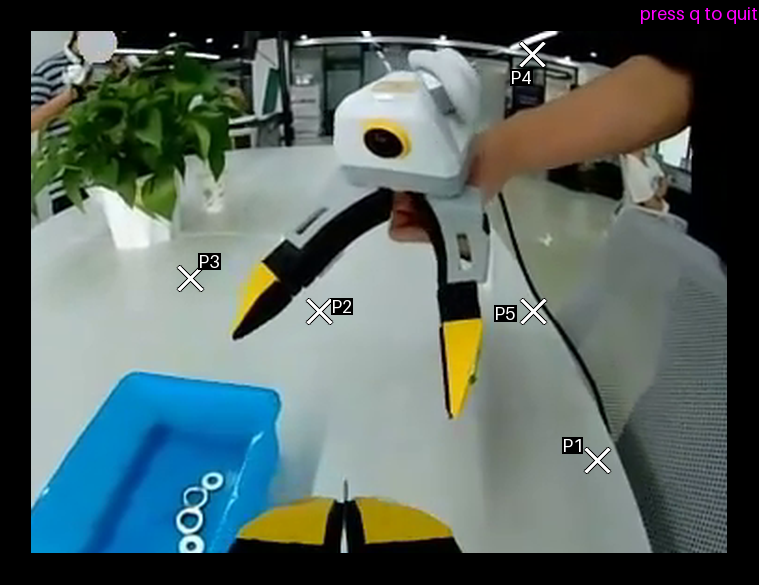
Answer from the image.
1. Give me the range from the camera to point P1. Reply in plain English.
Close to 249 millimeters.
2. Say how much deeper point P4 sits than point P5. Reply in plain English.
Just about 4697 millimeters.
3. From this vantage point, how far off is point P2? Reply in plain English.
I'd estimate 425 millimeters.
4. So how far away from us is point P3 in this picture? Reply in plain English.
Roughly 491 millimeters.
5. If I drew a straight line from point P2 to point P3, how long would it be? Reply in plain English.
Roughly 205 millimeters.
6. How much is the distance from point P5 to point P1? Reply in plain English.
My estimate is 218 millimeters.
